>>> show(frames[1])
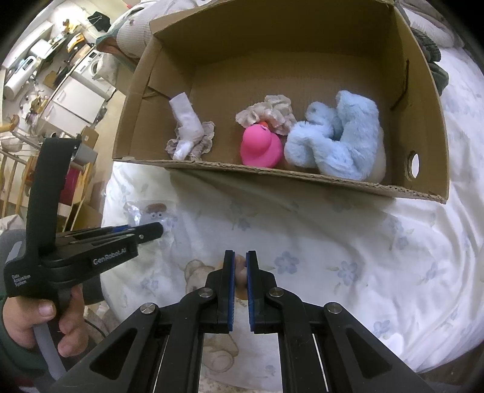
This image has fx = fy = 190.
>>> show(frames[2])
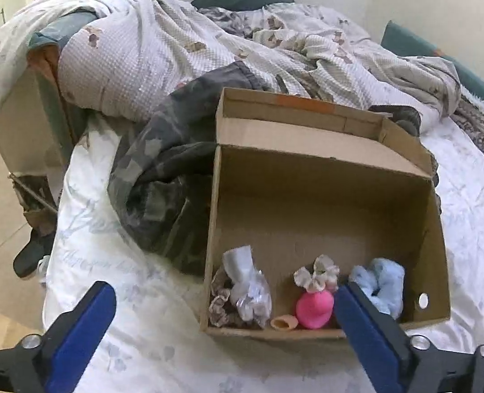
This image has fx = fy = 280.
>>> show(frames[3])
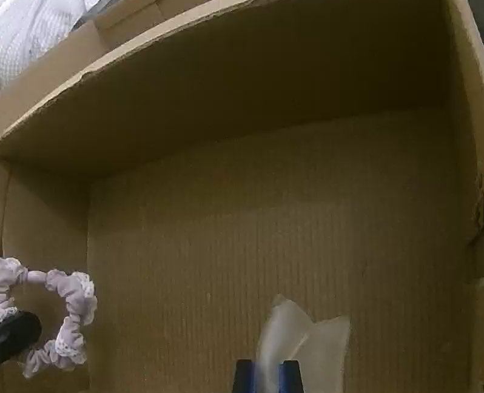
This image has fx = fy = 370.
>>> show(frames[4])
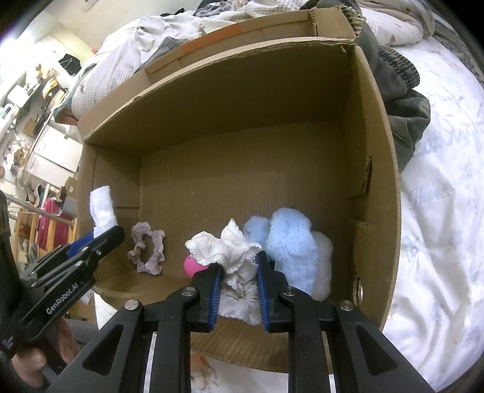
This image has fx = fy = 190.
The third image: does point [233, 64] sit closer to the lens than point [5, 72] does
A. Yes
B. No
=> A.
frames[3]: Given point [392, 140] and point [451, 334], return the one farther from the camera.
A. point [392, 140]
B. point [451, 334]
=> A.
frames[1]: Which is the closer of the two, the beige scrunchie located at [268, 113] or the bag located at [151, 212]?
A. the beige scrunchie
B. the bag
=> A.
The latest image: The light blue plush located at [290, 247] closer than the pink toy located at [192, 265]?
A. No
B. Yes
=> B.
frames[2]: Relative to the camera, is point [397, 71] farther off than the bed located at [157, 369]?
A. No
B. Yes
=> B.
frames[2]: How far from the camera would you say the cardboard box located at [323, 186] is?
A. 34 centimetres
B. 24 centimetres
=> A.
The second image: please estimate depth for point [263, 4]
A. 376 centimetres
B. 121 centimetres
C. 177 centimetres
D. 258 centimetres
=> B.
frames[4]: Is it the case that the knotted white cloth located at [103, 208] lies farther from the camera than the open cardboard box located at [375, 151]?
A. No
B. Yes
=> B.
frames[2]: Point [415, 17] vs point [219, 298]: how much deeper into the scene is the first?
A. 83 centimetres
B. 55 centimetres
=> A.
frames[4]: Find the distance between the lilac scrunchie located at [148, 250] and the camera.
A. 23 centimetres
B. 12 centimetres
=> A.
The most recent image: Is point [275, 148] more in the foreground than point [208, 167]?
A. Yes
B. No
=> A.
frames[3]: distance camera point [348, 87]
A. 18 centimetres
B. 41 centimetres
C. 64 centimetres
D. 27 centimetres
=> A.
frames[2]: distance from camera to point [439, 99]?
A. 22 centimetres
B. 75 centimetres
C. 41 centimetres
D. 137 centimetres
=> B.
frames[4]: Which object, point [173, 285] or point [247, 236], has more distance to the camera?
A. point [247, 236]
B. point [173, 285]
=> B.
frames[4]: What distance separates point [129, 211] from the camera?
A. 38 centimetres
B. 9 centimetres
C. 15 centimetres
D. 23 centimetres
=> D.
